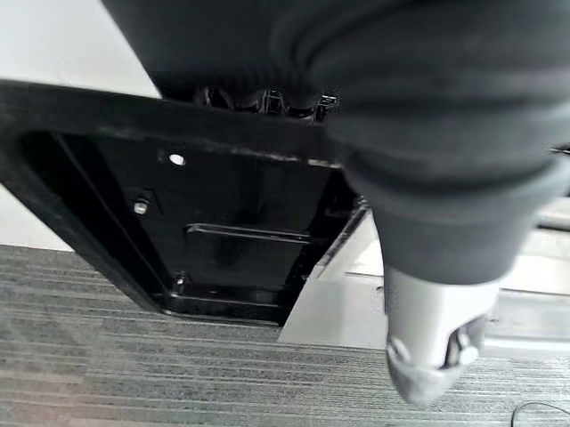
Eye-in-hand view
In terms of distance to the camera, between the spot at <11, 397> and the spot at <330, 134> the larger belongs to the spot at <11, 397>.
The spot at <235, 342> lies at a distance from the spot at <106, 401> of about 24.1 centimeters.
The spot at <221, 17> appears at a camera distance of 6.9 centimeters.
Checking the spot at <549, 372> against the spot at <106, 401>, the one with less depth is the spot at <106, 401>.
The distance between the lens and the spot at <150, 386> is 51.8 centimeters.
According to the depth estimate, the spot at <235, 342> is 57.2 centimeters from the camera.
